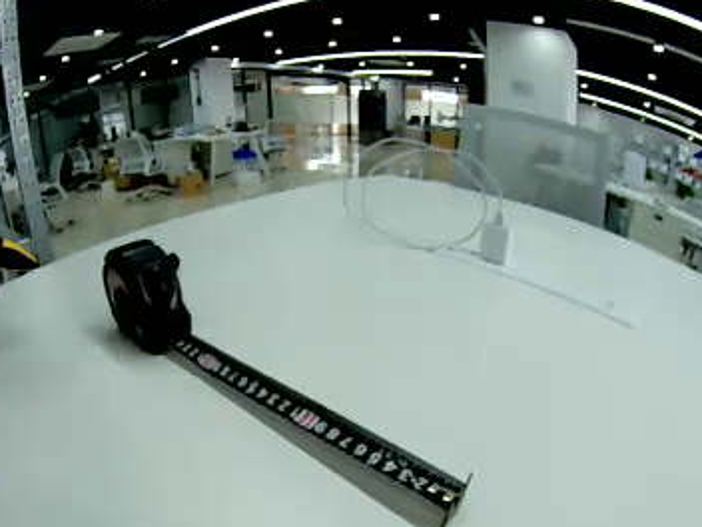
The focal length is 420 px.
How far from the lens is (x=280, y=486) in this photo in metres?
0.193

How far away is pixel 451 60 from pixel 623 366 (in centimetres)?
643.0

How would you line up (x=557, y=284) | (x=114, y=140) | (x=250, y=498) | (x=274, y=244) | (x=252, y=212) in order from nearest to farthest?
(x=250, y=498), (x=557, y=284), (x=274, y=244), (x=252, y=212), (x=114, y=140)

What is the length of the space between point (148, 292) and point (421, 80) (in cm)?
634.9

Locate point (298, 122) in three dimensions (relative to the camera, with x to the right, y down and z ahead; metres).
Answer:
(-0.629, -1.929, 5.491)

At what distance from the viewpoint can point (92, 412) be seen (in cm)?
23.3

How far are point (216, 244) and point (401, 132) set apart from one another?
18.774 feet

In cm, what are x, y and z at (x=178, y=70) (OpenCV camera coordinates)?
(-222.1, -288.9, 524.6)

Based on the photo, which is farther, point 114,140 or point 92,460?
point 114,140

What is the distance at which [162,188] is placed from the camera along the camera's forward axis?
420.4cm

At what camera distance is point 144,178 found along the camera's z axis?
4.401m

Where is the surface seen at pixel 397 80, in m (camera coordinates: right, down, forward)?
(0.779, -2.737, 5.865)

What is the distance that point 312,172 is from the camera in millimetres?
4702

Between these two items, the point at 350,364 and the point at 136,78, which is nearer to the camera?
the point at 350,364

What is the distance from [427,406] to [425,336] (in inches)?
3.58

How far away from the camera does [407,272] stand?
0.477 meters

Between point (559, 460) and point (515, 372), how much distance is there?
9.2 centimetres

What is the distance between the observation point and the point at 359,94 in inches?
225.36

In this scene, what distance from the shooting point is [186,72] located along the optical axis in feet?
17.346

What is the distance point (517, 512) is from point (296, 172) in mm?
4750

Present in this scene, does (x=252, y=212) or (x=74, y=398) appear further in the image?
(x=252, y=212)

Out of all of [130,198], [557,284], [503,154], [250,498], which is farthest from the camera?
[130,198]

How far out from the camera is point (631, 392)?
293 millimetres
